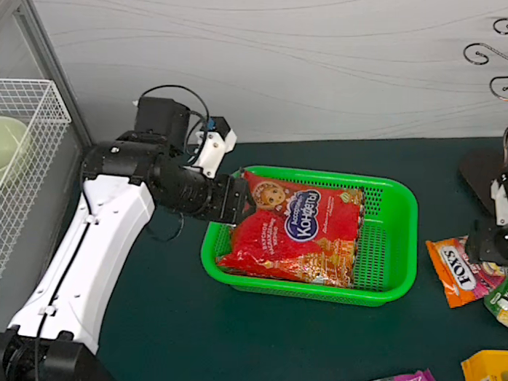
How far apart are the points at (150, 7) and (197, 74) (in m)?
0.165
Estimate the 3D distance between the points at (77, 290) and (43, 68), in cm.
76.4
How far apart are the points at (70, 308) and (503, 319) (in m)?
0.730
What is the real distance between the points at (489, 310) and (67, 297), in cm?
72.1
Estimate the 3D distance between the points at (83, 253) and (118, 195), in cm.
7.1
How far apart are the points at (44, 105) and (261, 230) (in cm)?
40.0
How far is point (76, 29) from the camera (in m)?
1.034
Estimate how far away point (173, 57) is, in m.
1.098
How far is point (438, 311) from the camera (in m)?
0.974
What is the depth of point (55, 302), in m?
0.462
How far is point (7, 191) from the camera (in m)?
0.664
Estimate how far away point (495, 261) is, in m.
0.786
